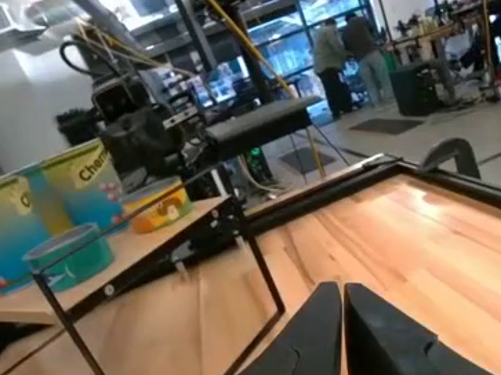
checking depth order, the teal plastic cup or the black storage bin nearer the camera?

teal plastic cup

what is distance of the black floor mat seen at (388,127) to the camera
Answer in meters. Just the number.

5.243

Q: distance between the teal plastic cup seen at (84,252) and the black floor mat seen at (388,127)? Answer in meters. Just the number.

5.150

